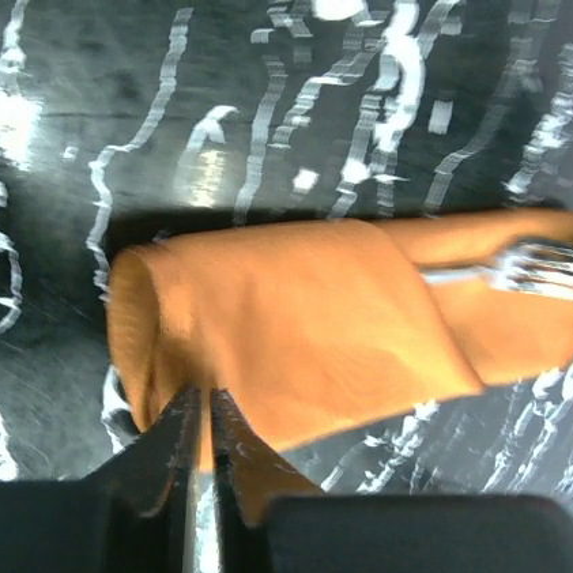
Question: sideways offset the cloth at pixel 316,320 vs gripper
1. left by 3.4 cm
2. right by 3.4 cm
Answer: 2. right by 3.4 cm

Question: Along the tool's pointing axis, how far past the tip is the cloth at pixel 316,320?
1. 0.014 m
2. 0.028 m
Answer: 2. 0.028 m

